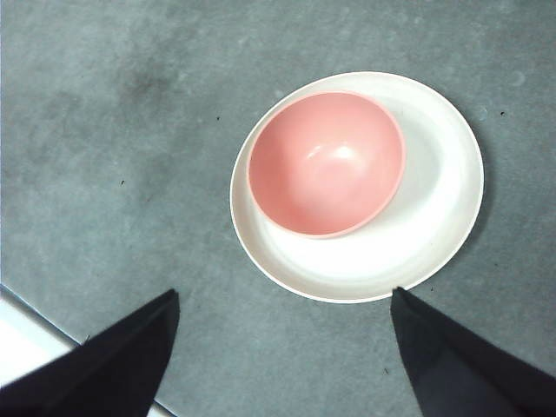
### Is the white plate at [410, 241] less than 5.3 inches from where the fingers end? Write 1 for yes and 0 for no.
0

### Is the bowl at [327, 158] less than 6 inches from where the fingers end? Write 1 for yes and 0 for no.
0

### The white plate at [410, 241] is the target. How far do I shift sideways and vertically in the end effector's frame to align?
3.8 inches to the right; 2.5 inches down

